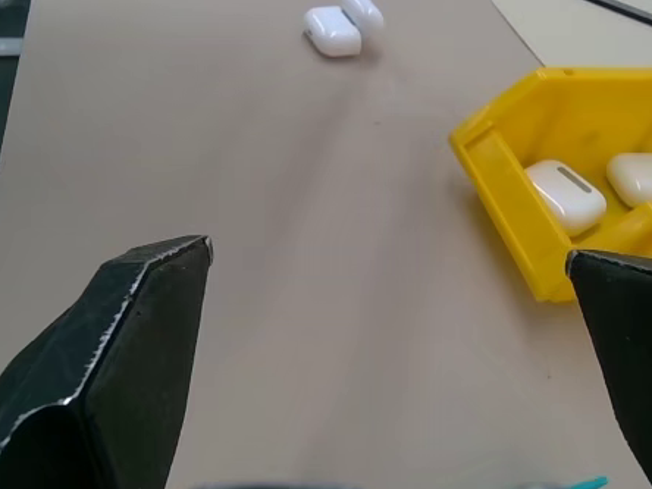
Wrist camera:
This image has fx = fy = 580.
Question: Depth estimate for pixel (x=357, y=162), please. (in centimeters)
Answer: Roughly 34.4 cm.

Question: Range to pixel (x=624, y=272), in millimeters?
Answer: Roughly 82 mm.

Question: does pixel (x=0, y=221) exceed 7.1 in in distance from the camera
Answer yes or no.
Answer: Yes.

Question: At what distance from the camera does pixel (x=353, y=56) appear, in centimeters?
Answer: Roughly 42.5 cm.

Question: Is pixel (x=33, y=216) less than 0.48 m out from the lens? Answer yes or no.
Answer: Yes.

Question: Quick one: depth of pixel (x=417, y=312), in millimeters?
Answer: Roughly 277 mm.

